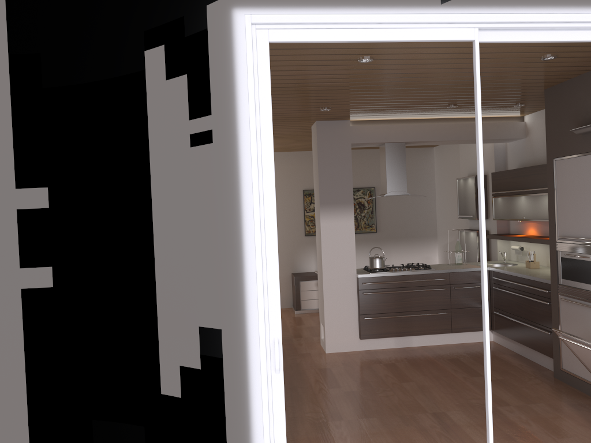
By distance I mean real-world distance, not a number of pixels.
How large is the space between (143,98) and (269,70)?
0.60 m

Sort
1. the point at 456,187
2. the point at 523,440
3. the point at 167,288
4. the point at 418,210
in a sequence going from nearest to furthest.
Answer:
the point at 167,288 < the point at 523,440 < the point at 456,187 < the point at 418,210

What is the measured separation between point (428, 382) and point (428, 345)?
129cm

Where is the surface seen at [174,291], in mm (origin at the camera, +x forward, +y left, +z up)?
(2375, 564, -325)

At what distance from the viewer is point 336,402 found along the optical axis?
4.42 m

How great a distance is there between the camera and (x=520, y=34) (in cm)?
259

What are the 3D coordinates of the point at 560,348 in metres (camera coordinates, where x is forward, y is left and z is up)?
(4.70, -2.44, -1.16)

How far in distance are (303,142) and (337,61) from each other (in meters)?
4.12

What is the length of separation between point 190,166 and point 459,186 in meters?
5.78

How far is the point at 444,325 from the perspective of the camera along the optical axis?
603 cm

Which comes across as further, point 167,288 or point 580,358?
point 580,358

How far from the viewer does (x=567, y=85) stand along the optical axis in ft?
14.6

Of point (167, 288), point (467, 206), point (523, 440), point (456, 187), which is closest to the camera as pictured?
point (167, 288)

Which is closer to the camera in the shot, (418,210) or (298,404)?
(298,404)

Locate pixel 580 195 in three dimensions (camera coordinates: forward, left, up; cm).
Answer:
(434, -242, 22)

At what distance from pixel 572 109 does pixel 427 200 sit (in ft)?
15.6

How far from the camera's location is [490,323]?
609 centimetres

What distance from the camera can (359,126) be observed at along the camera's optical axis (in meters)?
5.96

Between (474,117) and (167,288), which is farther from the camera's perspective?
(474,117)

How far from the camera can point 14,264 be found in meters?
2.30

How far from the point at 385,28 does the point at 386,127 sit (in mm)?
3566

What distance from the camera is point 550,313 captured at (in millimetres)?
4893

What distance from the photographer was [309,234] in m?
8.87
